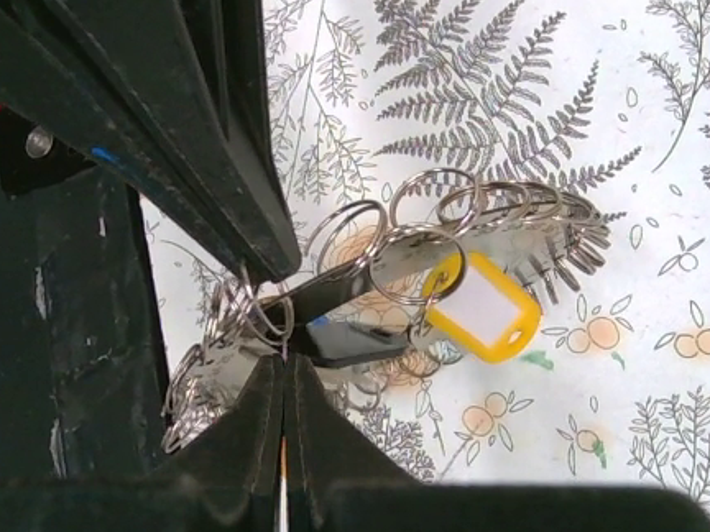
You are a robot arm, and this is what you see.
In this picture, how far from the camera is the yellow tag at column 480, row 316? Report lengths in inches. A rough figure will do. approx. 7 in
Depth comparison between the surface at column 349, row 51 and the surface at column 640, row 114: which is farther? the surface at column 349, row 51
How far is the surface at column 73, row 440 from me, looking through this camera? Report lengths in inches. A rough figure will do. approx. 13 in
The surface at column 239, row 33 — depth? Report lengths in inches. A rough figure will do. approx. 6 in
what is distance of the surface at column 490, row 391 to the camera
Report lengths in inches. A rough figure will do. approx. 11 in
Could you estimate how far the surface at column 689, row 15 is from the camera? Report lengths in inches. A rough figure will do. approx. 11 in
